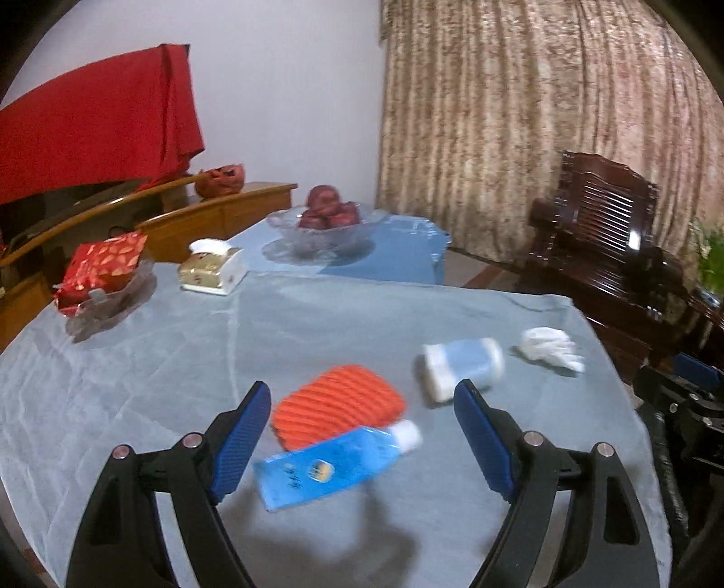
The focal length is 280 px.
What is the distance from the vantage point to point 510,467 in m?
0.060

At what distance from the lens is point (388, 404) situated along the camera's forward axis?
230 millimetres

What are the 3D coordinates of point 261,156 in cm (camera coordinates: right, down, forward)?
(-62.9, -94.6, 146.4)

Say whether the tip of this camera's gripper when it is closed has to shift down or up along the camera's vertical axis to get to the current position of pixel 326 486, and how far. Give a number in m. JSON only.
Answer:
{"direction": "down", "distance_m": 0.099}

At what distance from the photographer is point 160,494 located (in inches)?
5.92

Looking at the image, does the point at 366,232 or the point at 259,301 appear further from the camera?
the point at 366,232

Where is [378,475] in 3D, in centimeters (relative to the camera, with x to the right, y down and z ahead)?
(1.3, 13.6, 19.7)

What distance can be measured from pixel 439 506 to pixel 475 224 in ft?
6.957

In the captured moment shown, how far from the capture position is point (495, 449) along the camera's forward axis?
7.0 cm

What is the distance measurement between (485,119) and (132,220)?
224.7 cm

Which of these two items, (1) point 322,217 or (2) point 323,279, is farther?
(1) point 322,217

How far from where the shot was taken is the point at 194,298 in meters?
0.432

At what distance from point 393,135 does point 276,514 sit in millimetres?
2542

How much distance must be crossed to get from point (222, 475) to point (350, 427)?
0.158m

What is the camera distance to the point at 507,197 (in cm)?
170.5

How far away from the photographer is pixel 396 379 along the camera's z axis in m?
0.291

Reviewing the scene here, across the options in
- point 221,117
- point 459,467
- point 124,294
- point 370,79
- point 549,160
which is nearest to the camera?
point 459,467

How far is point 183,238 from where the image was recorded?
3.132 feet

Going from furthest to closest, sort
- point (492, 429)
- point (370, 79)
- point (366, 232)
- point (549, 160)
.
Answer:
point (370, 79) → point (549, 160) → point (366, 232) → point (492, 429)

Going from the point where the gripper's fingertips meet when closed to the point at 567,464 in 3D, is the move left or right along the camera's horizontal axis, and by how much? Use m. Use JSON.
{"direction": "right", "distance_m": 0.061}

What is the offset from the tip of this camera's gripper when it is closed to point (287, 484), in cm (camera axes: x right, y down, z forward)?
(-5.3, 9.0, 3.3)

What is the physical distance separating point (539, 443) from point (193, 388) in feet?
1.047

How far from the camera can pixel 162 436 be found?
0.662 ft

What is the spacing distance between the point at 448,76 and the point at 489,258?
153.0 centimetres

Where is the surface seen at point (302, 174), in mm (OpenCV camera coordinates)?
(-420, -933, 1750)

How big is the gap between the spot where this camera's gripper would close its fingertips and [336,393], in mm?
109

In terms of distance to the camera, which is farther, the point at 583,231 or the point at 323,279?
the point at 583,231
